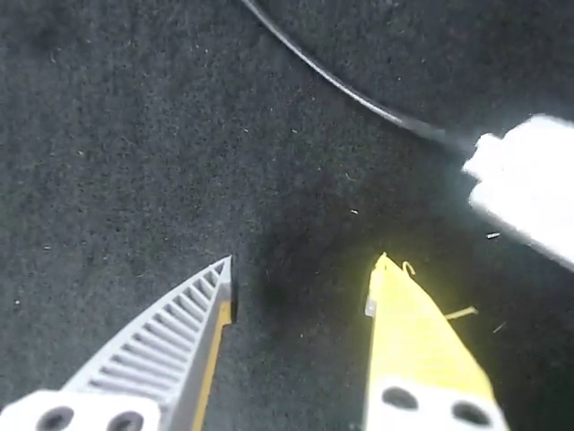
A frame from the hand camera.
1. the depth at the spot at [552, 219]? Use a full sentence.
In camera coordinates, the spot at [552, 219] has a depth of 113 millimeters.
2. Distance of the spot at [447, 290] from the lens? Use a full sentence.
The distance from the camera to the spot at [447, 290] is 131 millimeters.
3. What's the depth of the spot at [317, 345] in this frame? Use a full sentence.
Measured from the camera, the spot at [317, 345] is 134 millimeters away.
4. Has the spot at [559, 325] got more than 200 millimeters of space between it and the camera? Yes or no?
no
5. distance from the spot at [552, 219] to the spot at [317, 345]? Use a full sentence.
The distance of the spot at [552, 219] from the spot at [317, 345] is about 78 millimeters.
